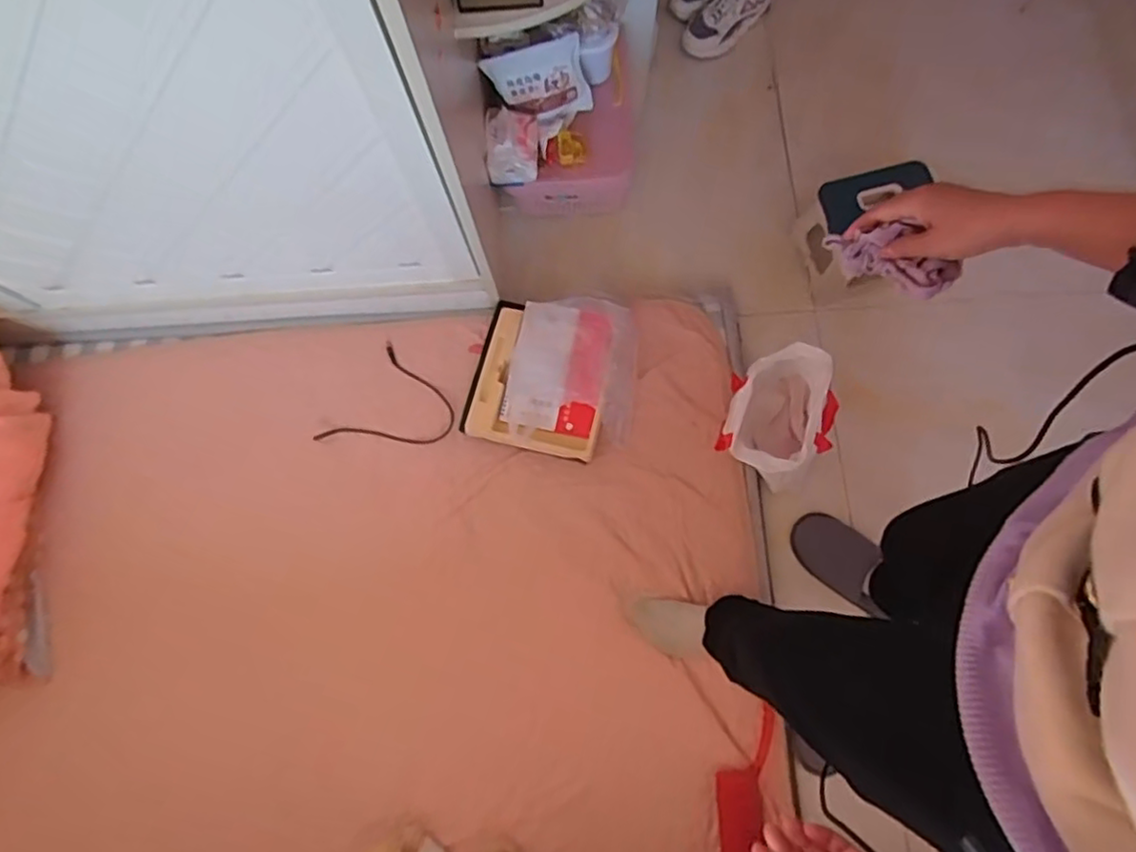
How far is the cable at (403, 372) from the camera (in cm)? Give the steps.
Edges: (390, 341), (312, 441)
Physical size ≈ 24.6 cm
Apparent size = √((390 − 312)² + (441 − 341)²) = 127 px
Focal length ≈ 670 px
Distance from the camera = focal length × physical size ÷ apparent size = 670 × 24.6 ÷ 127 = 129.8 cm
